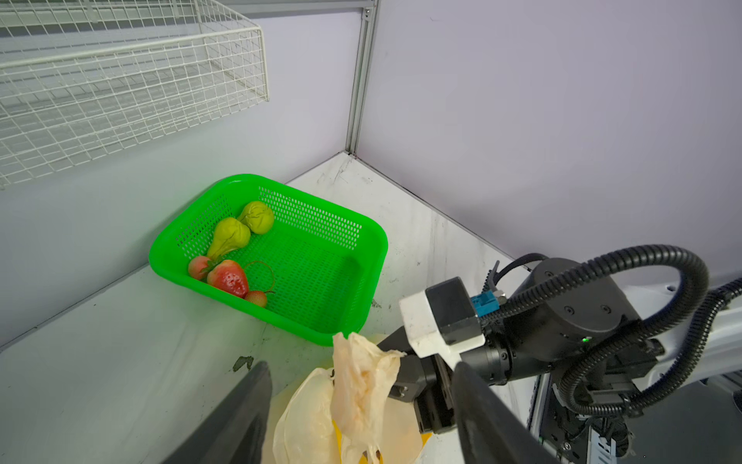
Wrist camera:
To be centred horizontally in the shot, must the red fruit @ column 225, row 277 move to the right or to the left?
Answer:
Right
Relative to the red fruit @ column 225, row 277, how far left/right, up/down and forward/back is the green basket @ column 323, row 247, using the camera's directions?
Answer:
6.0in right, 1.6in up and 5.5in forward
